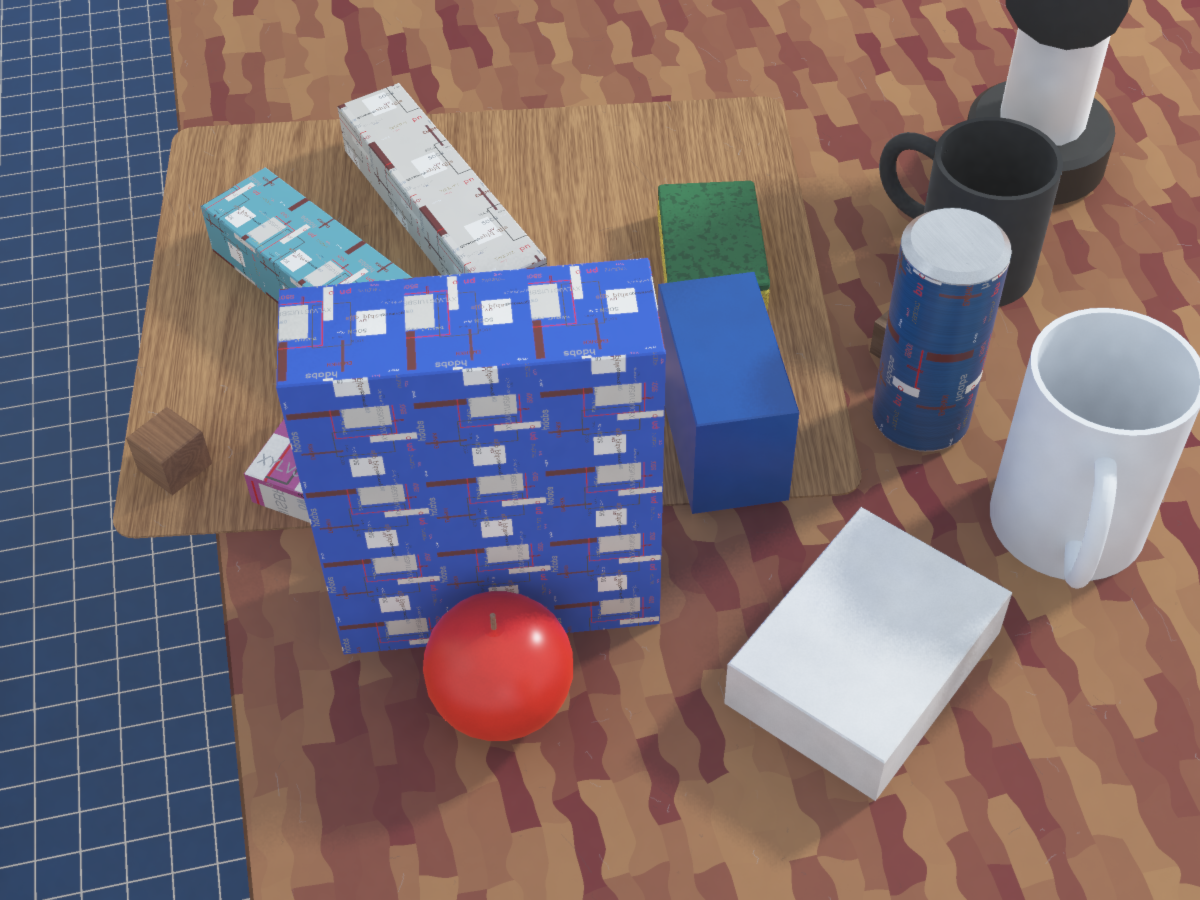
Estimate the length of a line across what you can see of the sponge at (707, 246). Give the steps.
Real span ~ 5.9 cm
Endpoints: (661, 249), (763, 244)
Span in pixels = sqrt((763 - 661)**2 + (249 - 244)**2) = 102 px
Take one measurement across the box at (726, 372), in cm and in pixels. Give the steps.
Real span ~ 12.1 cm
Endpoints: (713, 277), (745, 505)
Span in pixels = sqrt((745 - 713)**2 + (505 - 277)**2) = 230 px
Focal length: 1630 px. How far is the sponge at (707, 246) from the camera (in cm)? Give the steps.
Distance from the camera = focal length * real span / span in pixels = 1630 * 5.9 / 102 = 94.3 cm
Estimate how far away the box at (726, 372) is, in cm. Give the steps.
Distance from the camera = focal length * real span / span in pixels = 1630 * 12.1 / 230 = 85.8 cm
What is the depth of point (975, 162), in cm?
95.0
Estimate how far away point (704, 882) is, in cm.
72.7
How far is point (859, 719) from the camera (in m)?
0.736
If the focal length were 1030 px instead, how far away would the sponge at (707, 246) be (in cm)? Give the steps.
Distance from the camera = focal length * real span / span in pixels = 1030 * 5.9 / 102 = 59.6 cm
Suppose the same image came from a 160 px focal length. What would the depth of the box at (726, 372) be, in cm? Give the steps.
Distance from the camera = focal length * real span / span in pixels = 160 * 12.1 / 230 = 8.4 cm
